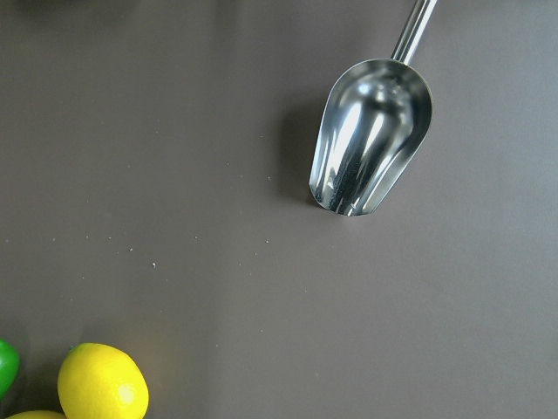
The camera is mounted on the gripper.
**Can you measure point (340,325) to point (458,97)? (in mm)**
Around 264 mm.

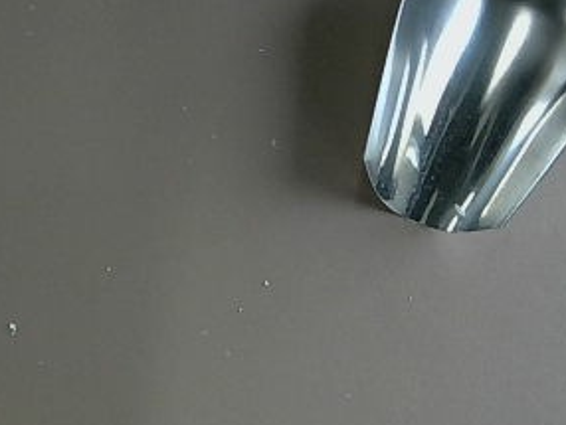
**Can you measure point (414,123) to point (414,384)? (in mm)**
Around 118 mm.

